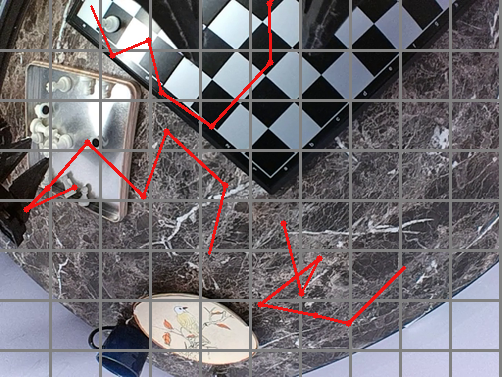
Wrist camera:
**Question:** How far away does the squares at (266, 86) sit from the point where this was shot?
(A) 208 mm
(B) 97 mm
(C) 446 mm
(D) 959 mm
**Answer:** A

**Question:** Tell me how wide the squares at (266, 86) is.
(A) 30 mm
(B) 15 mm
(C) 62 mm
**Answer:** A

